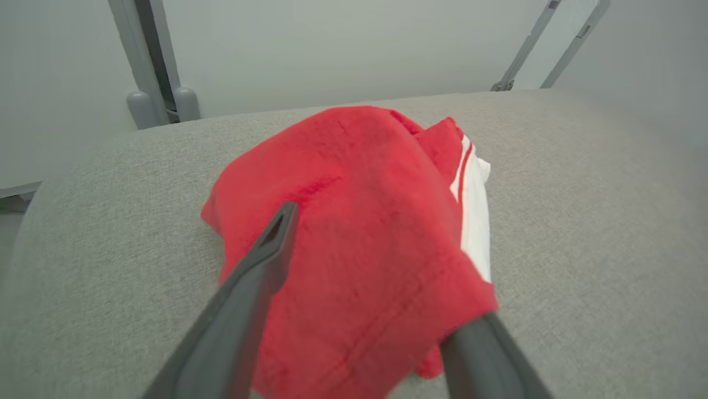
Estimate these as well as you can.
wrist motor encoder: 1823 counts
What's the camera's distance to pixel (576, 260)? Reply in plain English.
The image puts pixel (576, 260) at a depth of 8.8in.
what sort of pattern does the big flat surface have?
it has a fine speckled pattern in grey.
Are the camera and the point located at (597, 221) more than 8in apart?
Yes.
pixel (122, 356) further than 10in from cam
No.
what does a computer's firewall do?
filters network traffic to block unwanted connections
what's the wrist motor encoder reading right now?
it's reading 1823 counts.
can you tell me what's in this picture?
a crumpled red cloth with some white on one side sits on a speckled grey surface, with two dark gripper fingers reaching in and pale panels with grey posts behind.
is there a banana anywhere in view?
no, there's no banana in view.
